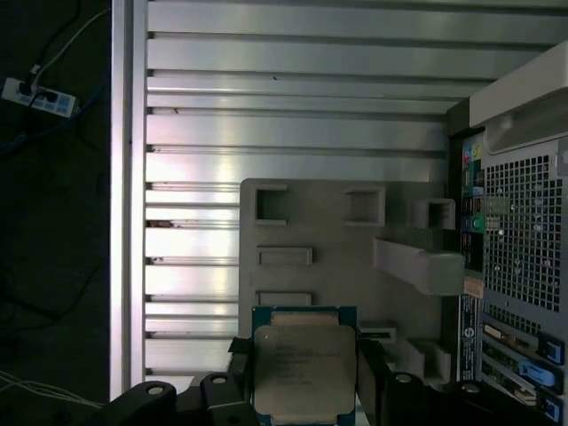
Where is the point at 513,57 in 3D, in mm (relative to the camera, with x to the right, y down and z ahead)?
(248, -173, 374)

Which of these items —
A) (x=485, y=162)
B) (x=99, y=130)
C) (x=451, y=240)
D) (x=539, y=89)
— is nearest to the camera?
(x=539, y=89)

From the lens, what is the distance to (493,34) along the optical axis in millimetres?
373

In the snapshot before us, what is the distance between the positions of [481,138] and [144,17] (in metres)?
0.360

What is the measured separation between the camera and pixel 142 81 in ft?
1.197

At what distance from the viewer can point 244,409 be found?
91 millimetres

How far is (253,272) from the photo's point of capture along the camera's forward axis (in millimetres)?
365

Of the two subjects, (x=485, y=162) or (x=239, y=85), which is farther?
(x=239, y=85)

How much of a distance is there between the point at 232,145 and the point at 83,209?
3.272ft

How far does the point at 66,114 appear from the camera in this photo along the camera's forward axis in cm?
113.3

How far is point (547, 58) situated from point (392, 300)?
0.247 m

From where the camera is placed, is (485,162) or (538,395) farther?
(485,162)

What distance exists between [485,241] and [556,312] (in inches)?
3.67

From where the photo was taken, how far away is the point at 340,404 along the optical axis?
0.464ft

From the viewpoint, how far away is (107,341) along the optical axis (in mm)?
1174

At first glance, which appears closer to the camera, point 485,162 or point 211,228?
point 485,162

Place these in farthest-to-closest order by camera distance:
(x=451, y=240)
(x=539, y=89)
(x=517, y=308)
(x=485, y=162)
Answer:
(x=451, y=240)
(x=485, y=162)
(x=517, y=308)
(x=539, y=89)

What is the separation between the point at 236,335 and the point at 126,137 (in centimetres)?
24.0

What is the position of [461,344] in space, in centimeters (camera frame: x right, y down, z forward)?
(18.6, 13.3, 36.4)

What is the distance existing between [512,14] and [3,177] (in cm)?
140.3

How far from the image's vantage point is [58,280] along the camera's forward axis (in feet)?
3.817

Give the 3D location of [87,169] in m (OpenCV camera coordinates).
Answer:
(-0.650, -0.160, 1.153)

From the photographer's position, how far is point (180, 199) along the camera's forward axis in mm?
370
